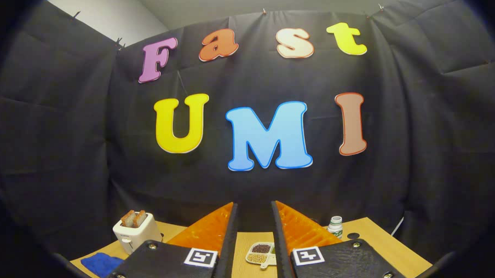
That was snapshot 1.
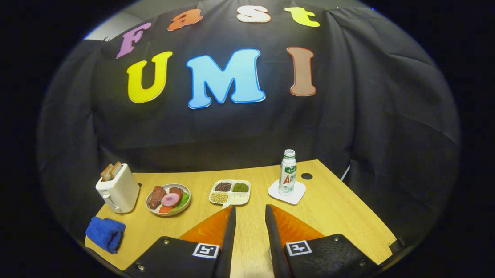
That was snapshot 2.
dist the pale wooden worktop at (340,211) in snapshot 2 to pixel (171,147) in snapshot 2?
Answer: 0.794 metres
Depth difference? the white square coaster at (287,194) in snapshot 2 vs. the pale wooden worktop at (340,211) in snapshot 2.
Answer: 0.122 metres
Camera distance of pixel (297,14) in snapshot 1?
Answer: 0.713 metres
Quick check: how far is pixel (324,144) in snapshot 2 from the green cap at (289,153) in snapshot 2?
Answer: 0.363 metres
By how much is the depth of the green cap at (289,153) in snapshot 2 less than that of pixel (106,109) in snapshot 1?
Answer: 0.379 metres
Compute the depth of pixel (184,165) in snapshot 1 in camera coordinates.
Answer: 0.760 metres
